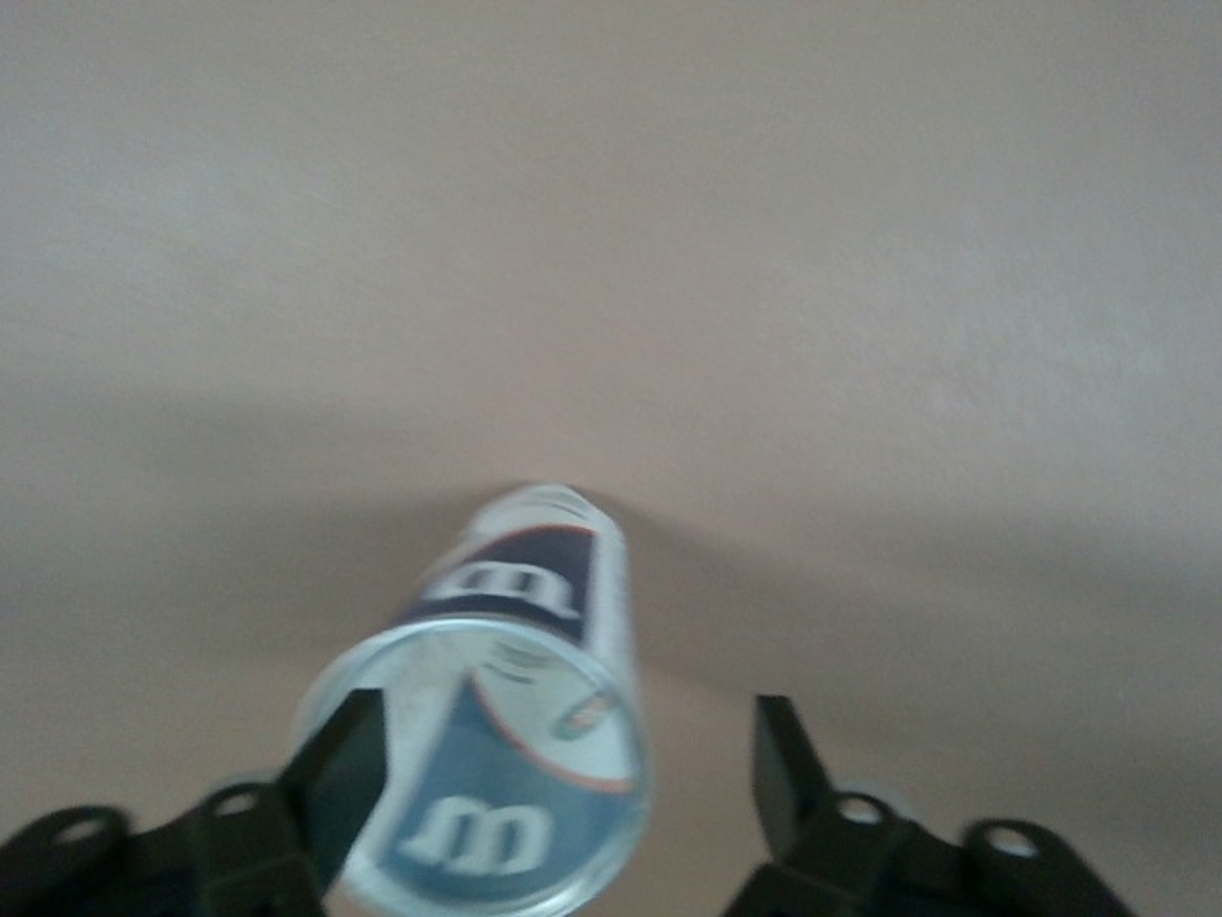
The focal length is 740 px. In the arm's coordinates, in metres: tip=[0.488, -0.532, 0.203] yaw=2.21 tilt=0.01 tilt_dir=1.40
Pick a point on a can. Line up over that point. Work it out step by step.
Can: at (510, 810)
Going straight down, the gripper lands at: (578, 684)
Offset right in the picture ≈ -0.016 m
Offset up in the picture ≈ -0.027 m
Picture right, in the arm's axes = (cos(yaw), sin(yaw)) = (cos(2.21), sin(2.21)) = (-0.597, 0.803)
Picture up, in the arm's axes = (-sin(yaw), cos(yaw)) = (-0.803, -0.597)
Move = offset right × picture right + offset up × picture up = -0.016 × (-0.597, 0.803) + (-0.027) × (-0.803, -0.597) = (0.031, 0.003) m
Target = tip + move = (0.488, -0.532) + (0.031, 0.003) = (0.519, -0.529) m
Distance to move = √(0.031² + 0.003²) = 0.031 m
Lined up before the move (within 0.02 m)? 0.031 ≥ 0.02, so no
